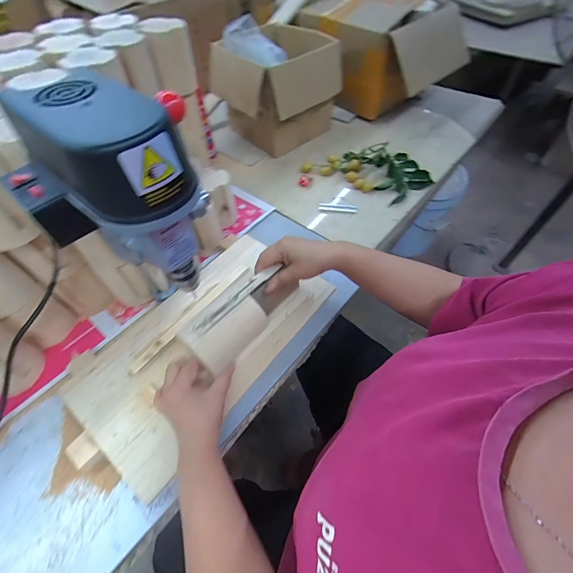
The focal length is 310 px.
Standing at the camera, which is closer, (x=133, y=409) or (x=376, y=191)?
(x=133, y=409)

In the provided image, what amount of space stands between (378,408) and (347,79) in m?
0.932

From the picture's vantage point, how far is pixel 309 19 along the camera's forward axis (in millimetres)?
800

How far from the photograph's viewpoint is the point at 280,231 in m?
0.659

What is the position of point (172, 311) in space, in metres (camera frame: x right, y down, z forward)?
(-0.186, 0.040, 0.502)

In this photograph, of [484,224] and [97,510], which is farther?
[484,224]

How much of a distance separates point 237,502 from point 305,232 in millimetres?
480

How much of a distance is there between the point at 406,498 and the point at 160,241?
275mm

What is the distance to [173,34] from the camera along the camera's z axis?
0.530 m

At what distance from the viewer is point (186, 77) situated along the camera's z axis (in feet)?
1.956

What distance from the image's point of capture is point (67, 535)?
36.5cm

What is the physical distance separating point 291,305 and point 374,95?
30.29 inches

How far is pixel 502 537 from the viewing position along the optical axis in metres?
0.126

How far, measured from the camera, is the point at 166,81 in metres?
0.574

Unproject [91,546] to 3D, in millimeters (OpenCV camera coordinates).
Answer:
(-226, 302, 359)

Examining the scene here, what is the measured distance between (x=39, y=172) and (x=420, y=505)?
0.394m

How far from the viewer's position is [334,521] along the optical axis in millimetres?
207

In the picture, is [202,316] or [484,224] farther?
[484,224]

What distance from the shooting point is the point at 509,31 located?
1.571m

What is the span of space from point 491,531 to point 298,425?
3.470 ft

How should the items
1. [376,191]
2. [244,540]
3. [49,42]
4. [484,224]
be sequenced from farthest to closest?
[484,224], [376,191], [49,42], [244,540]

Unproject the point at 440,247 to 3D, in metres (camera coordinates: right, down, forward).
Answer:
(0.737, -0.184, 1.477)

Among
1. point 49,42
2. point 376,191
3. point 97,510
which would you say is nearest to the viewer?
point 97,510
